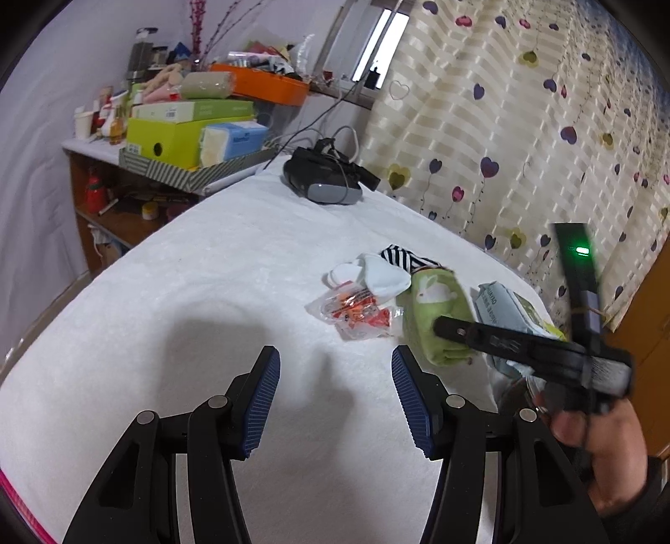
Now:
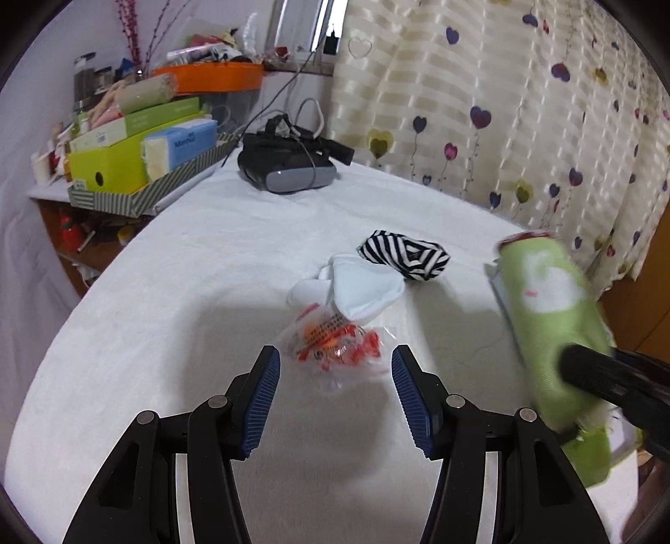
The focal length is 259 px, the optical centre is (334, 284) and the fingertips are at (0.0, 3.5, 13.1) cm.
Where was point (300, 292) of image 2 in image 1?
[339, 272]
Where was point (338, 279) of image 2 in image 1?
[368, 265]
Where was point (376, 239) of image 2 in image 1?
[390, 252]
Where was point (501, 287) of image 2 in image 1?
[482, 307]
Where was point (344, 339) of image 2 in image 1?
[368, 306]
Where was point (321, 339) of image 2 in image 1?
[352, 304]
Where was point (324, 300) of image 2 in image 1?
[355, 279]
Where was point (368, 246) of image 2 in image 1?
[383, 255]
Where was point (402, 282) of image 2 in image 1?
[409, 279]
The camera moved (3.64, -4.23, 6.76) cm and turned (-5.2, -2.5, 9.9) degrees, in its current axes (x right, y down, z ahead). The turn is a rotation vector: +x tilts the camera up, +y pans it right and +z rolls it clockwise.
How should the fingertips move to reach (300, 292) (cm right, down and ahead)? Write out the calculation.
Match in image 1: (339, 272)
Lens distortion: small
With the camera's turn undone = (339, 272) rotated by (5.2, 2.5, -9.9) degrees = (346, 247)
Shift in x = 346 - 300 = 46 px
Pixels from centre = 346 - 334 = 12 px
Depth = (focal length * move right - pixels from centre * move ahead) / shift = (259 * 3.64 - 12 * 6.76) / 46 = (942.76 - 81.12) / 46 = 861.64 / 46 = 18.7 cm
Right of the camera = (x - centre x) * depth / focal length = (300 - 334) * 18.7 / 259 = -2.5 cm
Down from the camera = (y - centre y) * depth / focal length = (292 - 284) * 18.7 / 259 = 0.6 cm
Offset = (right, down, depth) - fingertips = (-2.5, 0.6, 18.7) - (0.0, 3.5, 13.1) = (-2.5, -2.9, 5.6) cm
Would closing now pinch that exact spot? no
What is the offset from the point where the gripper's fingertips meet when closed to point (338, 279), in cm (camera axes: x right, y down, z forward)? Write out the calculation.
Match in image 1: (368, 265)
Lens distortion: small
With the camera's turn undone = (368, 265) rotated by (5.2, 2.5, -9.9) degrees = (374, 234)
Shift in y = 234 - 279 = -45 px
Pixels from centre = 234 - 284 = -50 px
Depth = (focal length * move down - pixels from centre * move ahead) / shift = (259 * (-4.23) - (-50) * 6.76) / (-45) = (-1095.57 - (-338)) / (-45) = -757.57 / (-45) = 16.8 cm
Right of the camera = (x - centre x) * depth / focal length = (338 - 334) * 16.8 / 259 = 0.3 cm
Down from the camera = (y - centre y) * depth / focal length = (279 - 284) * 16.8 / 259 = -0.3 cm
Offset = (right, down, depth) - fingertips = (0.3, -0.3, 16.8) - (0.0, 3.5, 13.1) = (0.3, -3.8, 3.7) cm
Would closing now pinch that exact spot? no
